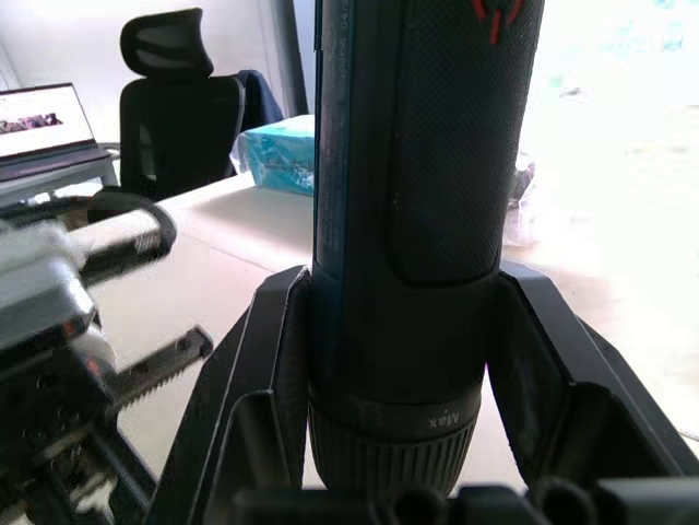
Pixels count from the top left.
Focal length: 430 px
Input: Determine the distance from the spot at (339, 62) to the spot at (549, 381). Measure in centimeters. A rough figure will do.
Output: Around 6 centimeters.
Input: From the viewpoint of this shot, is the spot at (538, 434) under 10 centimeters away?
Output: yep
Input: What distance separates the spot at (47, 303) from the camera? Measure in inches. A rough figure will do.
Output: It's 4 inches away.
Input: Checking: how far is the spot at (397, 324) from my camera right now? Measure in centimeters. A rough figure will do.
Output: Roughly 7 centimeters from the viewpoint.
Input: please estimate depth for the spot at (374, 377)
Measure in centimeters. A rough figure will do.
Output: 8 centimeters or so.
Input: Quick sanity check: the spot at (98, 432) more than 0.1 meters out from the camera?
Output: yep
